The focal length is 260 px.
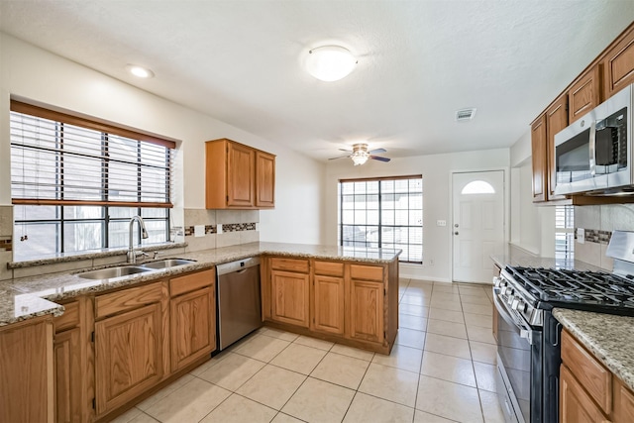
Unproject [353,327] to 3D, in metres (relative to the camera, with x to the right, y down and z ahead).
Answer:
(0.35, 1.14, 2.58)

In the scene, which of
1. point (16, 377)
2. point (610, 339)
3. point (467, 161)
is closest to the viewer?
point (610, 339)

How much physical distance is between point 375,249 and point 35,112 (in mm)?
3127

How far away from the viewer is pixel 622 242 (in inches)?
68.4

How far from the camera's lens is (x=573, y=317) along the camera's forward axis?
3.67 ft

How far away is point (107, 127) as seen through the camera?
2318mm

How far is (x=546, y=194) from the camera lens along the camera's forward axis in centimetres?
216

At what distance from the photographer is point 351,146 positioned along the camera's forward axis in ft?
14.4

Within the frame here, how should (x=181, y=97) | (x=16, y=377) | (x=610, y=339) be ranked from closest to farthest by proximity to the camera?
(x=610, y=339), (x=16, y=377), (x=181, y=97)

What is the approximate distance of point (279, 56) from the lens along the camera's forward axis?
192 centimetres

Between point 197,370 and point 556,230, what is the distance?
4466 mm

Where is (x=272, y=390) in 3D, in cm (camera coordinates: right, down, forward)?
(-33, 135, 198)

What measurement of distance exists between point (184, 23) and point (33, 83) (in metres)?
1.23

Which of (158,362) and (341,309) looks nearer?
(158,362)

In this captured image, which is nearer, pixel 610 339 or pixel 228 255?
pixel 610 339

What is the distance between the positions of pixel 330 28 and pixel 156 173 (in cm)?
223

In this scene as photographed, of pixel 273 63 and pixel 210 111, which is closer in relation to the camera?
pixel 273 63

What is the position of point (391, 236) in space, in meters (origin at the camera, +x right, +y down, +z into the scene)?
(1.57, 0.52, 5.52)

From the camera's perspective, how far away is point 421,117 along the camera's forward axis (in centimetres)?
311

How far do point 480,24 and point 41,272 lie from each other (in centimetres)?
330

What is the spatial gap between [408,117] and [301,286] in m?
2.31

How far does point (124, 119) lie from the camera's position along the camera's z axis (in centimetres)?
235

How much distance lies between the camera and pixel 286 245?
347 cm
